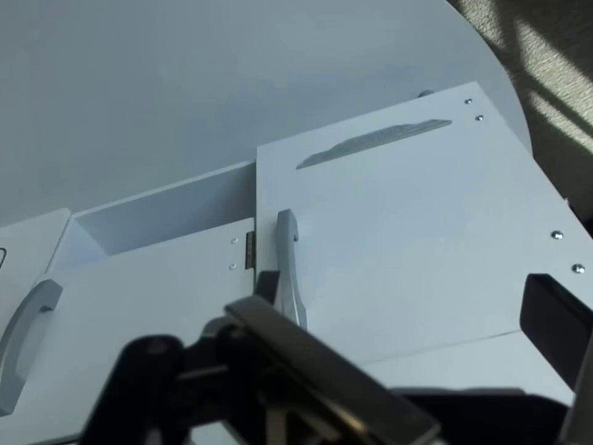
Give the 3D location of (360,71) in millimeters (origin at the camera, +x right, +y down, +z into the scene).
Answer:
(76, -180, 538)

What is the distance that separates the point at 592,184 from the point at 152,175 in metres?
1.500

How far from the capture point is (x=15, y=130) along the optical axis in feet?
1.898

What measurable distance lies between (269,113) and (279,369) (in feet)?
1.672

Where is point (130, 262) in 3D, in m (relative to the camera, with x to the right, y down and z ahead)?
(-0.166, 0.041, 0.461)

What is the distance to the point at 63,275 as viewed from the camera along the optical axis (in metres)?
0.484

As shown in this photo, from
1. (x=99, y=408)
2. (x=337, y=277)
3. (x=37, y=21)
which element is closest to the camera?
(x=99, y=408)

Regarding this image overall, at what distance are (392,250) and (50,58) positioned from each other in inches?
17.15

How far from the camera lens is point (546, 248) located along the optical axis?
1.088ft

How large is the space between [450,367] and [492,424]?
227 mm

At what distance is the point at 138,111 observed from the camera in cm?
56.5

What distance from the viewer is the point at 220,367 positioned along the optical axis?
107mm

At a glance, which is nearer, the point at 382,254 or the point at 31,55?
the point at 382,254

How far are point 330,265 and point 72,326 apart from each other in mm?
248

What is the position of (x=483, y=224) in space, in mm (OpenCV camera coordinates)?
(154, 1, 365)

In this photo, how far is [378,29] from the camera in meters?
0.507

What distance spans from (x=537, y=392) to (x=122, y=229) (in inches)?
19.76

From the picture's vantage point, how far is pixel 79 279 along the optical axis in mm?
472

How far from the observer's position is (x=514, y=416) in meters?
0.085

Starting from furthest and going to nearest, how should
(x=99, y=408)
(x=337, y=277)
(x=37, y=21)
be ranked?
(x=37, y=21) → (x=337, y=277) → (x=99, y=408)

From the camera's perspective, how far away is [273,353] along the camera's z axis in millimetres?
96

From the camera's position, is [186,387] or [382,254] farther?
[382,254]

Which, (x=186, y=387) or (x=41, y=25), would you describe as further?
(x=41, y=25)
